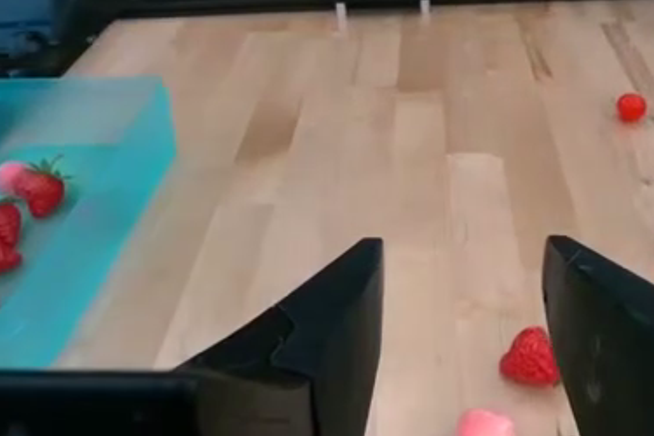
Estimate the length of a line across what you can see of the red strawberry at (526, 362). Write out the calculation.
Real size: about 2.7 cm
Edges: (519, 335), (532, 384)
Size in pixels = sqrt((532 - 519)^2 + (384 - 335)^2) = 51 px
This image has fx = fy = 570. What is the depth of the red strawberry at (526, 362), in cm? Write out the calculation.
Depth = focal length * real size / size in pixels = 570 * 2.7 / 51 = 30.2 cm
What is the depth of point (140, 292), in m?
0.392
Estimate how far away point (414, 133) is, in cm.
52.9
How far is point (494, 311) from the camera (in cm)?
35.2
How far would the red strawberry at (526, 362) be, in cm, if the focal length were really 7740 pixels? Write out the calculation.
Depth = focal length * real size / size in pixels = 7740 * 2.7 / 51 = 409.8 cm
